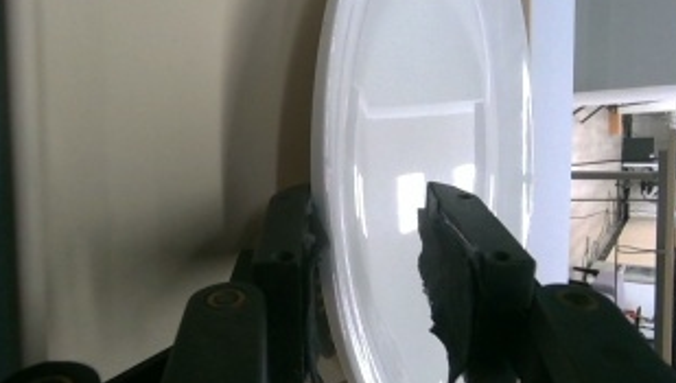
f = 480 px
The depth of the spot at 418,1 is 18.2 cm.
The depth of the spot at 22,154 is 7.6 cm.
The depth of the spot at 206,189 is 10.7 cm.
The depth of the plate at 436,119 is 20.3 cm.
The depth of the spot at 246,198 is 11.7 cm.
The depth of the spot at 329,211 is 9.6 cm.
